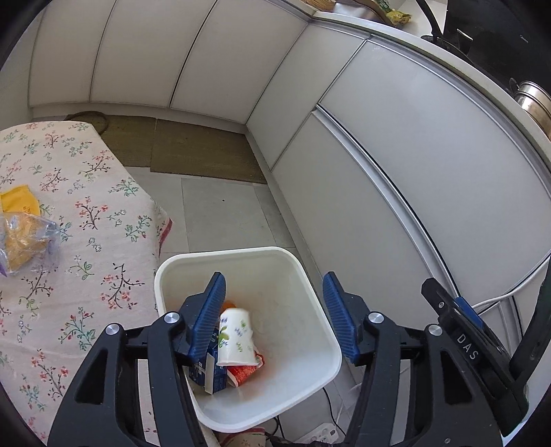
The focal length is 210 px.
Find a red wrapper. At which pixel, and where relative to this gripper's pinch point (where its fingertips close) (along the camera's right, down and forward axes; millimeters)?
(243,373), offset (-63, 263, 215)

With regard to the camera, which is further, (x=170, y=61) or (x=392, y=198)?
(x=170, y=61)

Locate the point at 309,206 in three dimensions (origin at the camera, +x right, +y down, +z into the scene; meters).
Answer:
(0.105, -0.057, 0.652)

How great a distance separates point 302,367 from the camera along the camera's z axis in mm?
305

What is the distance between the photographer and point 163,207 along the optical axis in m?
0.58

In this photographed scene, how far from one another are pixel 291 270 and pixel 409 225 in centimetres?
27.9

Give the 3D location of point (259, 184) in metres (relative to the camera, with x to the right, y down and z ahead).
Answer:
(-0.068, -0.173, 0.891)

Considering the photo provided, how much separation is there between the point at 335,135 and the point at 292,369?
0.59 m

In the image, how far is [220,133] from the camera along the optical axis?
98.5 centimetres

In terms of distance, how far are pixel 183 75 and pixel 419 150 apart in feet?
2.93

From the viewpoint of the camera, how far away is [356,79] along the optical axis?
1.580 feet

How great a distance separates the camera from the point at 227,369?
34.5 cm

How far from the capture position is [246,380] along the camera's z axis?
0.36 metres

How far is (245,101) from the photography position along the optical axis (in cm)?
89.3

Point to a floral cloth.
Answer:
(86, 213)

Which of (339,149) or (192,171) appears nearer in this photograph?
(339,149)

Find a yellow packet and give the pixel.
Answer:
(19, 203)

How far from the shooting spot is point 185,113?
0.84 m

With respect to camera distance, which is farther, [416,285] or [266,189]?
[266,189]

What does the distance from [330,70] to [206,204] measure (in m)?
0.62

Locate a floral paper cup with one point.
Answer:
(236, 339)

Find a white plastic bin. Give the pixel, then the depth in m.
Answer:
(287, 298), 0.352 m

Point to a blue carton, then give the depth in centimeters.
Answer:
(214, 375), 30.5 centimeters
